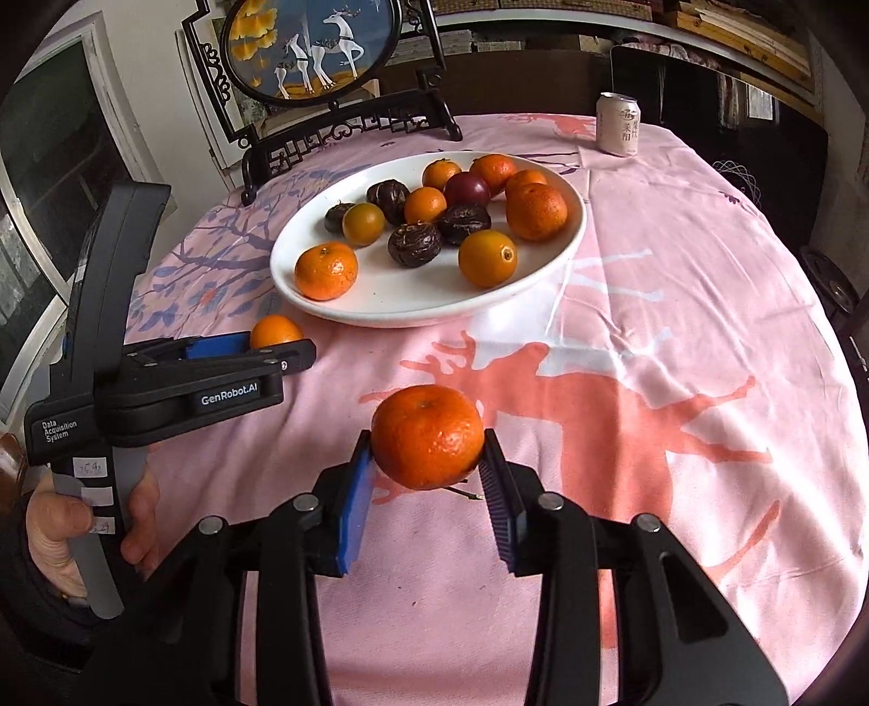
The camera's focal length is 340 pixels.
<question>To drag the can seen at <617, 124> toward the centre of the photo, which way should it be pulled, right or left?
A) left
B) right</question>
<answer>A</answer>
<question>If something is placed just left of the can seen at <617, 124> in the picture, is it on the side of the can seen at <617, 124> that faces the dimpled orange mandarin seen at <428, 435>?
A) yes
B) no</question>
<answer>A</answer>
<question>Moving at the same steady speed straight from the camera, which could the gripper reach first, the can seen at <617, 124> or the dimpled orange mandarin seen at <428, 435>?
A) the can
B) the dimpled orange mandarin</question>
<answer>B</answer>
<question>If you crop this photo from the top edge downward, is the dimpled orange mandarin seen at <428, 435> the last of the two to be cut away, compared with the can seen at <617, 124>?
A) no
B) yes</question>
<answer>B</answer>
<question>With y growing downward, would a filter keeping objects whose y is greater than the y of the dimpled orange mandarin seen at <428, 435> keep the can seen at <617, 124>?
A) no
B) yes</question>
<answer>A</answer>
